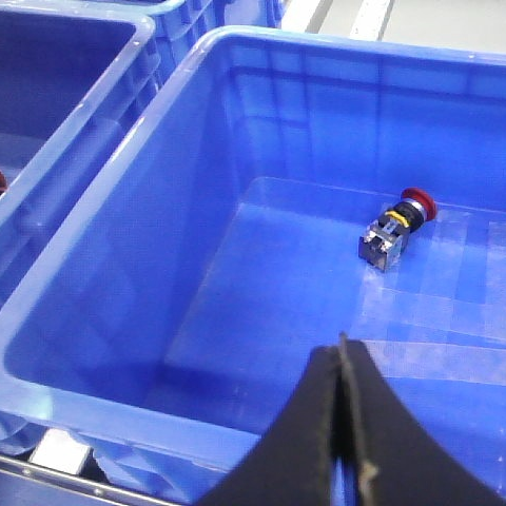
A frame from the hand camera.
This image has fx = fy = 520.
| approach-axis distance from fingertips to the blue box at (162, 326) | 25 centimetres |
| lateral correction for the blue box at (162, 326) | left |
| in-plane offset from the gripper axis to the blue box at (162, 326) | left: 13 centimetres; down: 13 centimetres |
